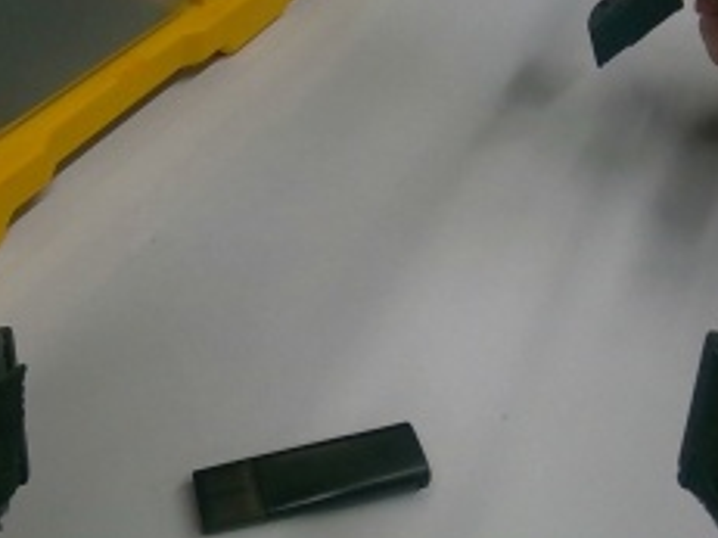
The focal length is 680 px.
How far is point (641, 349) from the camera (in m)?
0.22
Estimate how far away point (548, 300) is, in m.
0.23
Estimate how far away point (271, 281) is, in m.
0.23
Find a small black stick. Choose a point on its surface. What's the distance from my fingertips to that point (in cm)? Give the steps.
Where the fingertips would meet: pixel (353, 346), depth ≈ 11.2 cm
Small black stick: pixel (312, 480), depth ≈ 17.3 cm
Ahead = object depth − fingertip depth = 17.3 − 11.2 = 6.1 cm
Right of the fingertips ≈ -0.5 cm
Down from the fingertips ≈ 3.8 cm
Total distance = √(ahead² + right² + down²) = √(6.1² + (-0.5)² + 3.8²) = 7.2 cm
